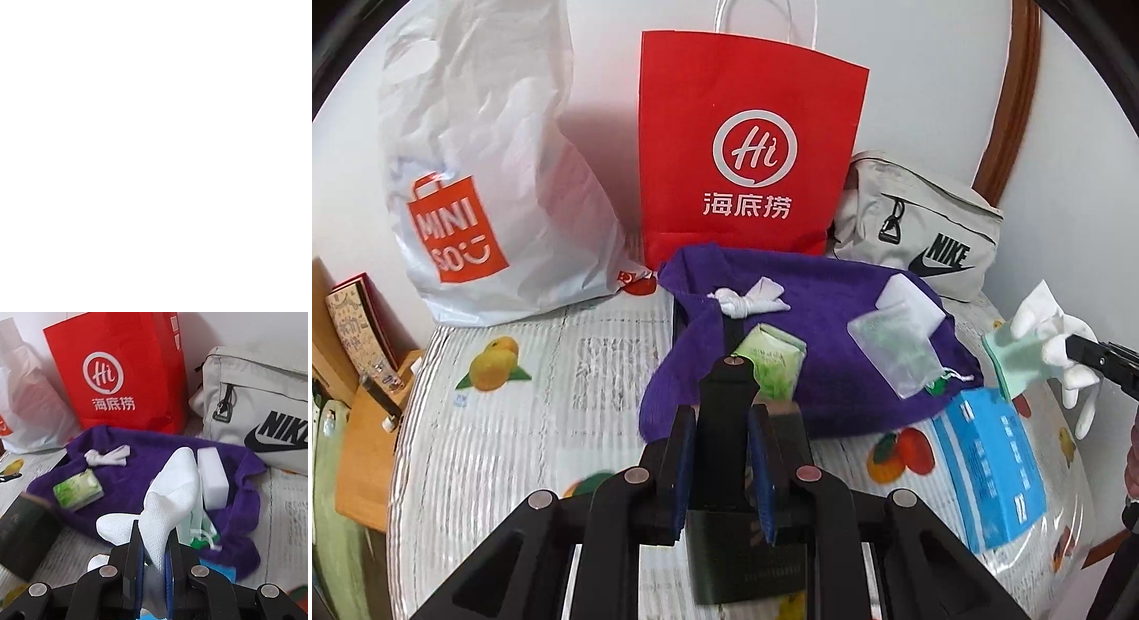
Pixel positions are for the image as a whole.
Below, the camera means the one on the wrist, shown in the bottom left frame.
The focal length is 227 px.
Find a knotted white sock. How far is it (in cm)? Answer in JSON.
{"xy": [108, 456], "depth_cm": 41.9}
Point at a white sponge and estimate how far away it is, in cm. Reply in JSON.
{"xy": [213, 477], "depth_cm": 29.3}
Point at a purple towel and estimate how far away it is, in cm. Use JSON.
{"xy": [134, 484], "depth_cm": 37.8}
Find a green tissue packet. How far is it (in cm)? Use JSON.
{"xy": [77, 491], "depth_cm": 34.9}
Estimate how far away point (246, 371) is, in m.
0.310
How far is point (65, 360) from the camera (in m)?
0.382
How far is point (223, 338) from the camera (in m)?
0.386
